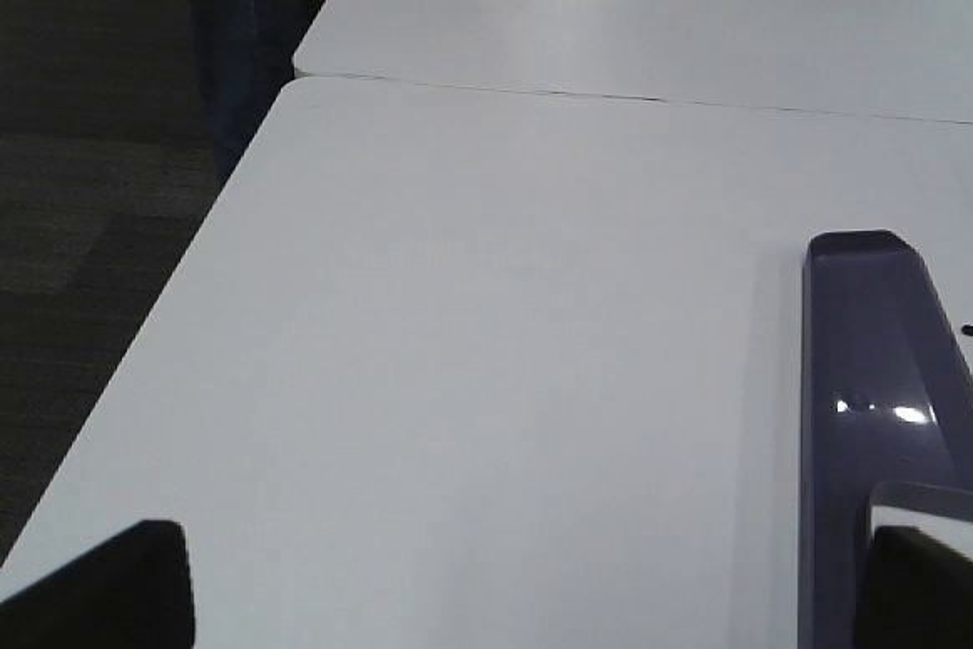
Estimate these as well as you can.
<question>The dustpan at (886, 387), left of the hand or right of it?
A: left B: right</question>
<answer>B: right</answer>
